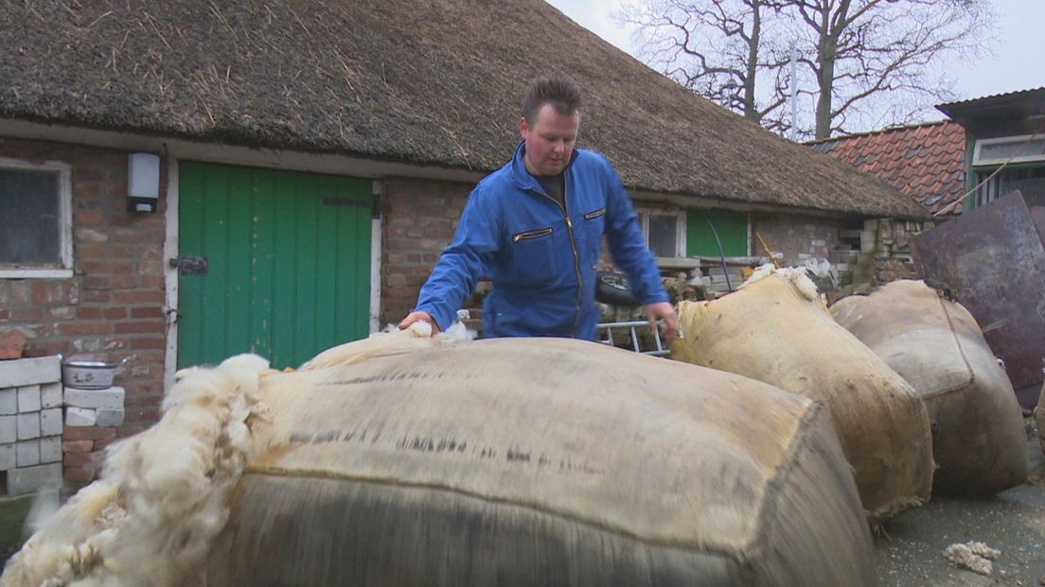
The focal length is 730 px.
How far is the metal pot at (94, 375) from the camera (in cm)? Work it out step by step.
Opposite edges: (61, 371), (118, 375)
True span ≈ 31.8 cm
Apparent span = √((118 - 61)² + (375 - 371)²) = 57 px
Depth = focal length · true span / apparent span = 730 · 31.8 / 57 = 407.3 cm
